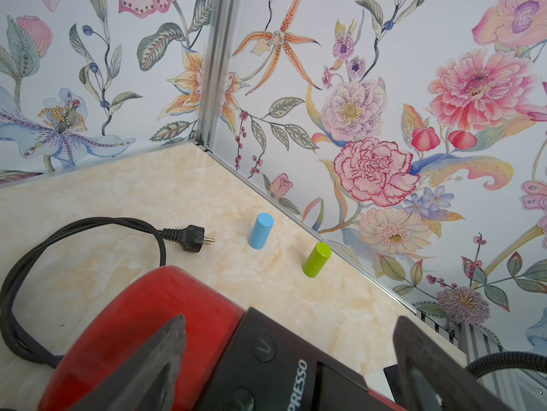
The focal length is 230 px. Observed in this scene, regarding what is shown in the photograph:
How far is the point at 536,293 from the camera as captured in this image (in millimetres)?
369

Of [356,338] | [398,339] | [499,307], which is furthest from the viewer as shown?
[499,307]

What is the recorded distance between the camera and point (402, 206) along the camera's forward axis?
0.439 meters

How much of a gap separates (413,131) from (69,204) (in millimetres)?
555

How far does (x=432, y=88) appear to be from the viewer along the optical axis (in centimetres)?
34.8

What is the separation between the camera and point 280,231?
0.463m

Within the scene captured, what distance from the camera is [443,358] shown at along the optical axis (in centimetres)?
6.9

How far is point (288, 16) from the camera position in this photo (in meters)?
0.429

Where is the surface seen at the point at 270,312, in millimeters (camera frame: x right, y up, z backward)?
(-2, -145, -340)

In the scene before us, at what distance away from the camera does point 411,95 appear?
367 mm

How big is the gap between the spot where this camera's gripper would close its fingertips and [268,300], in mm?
270

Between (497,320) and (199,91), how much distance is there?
0.785 meters

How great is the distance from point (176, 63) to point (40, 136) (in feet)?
0.837

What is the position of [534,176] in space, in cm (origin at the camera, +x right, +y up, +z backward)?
(39.7, 4.1, -31.8)

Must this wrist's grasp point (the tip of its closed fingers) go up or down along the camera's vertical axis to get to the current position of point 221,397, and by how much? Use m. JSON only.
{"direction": "down", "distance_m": 0.021}

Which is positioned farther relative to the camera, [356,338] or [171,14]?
[171,14]

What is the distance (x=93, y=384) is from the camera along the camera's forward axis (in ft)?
0.313

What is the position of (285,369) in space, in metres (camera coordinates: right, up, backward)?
(0.006, -0.068, -0.103)

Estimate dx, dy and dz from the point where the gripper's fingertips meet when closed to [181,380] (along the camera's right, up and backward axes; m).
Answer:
(-0.044, -0.017, 0.000)

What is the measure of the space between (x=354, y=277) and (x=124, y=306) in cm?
41.1

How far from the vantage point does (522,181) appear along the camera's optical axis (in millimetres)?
327

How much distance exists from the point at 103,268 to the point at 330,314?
32.6 cm

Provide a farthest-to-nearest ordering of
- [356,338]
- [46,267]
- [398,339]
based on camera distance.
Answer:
[356,338], [46,267], [398,339]

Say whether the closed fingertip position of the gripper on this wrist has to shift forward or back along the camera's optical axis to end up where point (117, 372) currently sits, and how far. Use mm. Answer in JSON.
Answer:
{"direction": "back", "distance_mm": 26}

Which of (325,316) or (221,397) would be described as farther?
(325,316)

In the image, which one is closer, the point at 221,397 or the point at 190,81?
the point at 221,397

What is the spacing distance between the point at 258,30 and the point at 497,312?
0.706m
